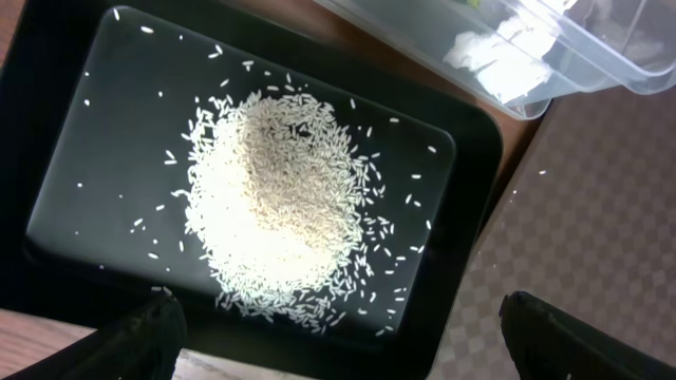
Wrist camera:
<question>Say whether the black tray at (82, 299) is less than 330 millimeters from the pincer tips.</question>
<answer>yes</answer>
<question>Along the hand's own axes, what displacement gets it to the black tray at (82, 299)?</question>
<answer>left: 151 millimeters / down: 73 millimeters / forward: 80 millimeters</answer>
